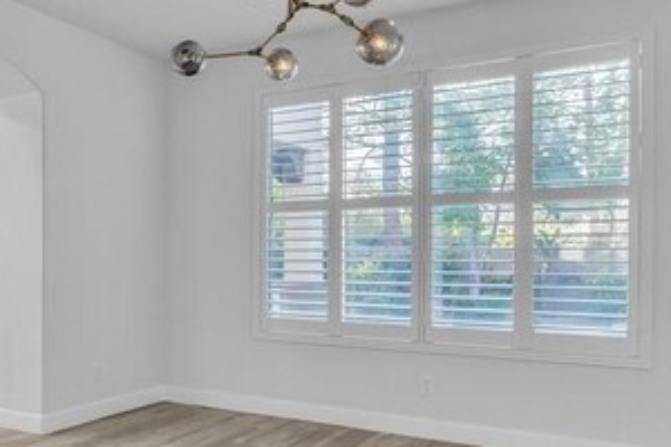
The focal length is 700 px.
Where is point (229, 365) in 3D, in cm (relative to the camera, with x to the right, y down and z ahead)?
(-87, 116, 559)

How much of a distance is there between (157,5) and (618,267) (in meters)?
3.27

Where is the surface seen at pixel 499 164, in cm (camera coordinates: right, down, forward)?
(100, -35, 483)

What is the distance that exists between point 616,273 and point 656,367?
0.58 meters

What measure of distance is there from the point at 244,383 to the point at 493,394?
1.89 meters

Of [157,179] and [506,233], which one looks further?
[157,179]

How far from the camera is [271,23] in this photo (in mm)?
5139

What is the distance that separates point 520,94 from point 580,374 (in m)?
1.77

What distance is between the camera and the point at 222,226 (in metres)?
5.69

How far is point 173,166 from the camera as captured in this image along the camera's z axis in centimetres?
591

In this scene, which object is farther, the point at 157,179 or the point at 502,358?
the point at 157,179

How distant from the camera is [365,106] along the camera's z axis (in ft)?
17.3

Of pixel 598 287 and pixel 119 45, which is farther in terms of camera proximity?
pixel 119 45

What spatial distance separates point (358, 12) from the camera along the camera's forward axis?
503 cm

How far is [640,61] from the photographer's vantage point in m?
4.58

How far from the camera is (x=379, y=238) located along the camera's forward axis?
5.15 metres

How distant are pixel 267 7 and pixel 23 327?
273 cm

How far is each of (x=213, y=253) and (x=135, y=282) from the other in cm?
69

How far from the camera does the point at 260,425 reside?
16.5 feet

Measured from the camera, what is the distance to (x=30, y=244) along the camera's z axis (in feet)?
15.2

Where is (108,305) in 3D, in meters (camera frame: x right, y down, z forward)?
(-1.75, 0.62, 5.18)
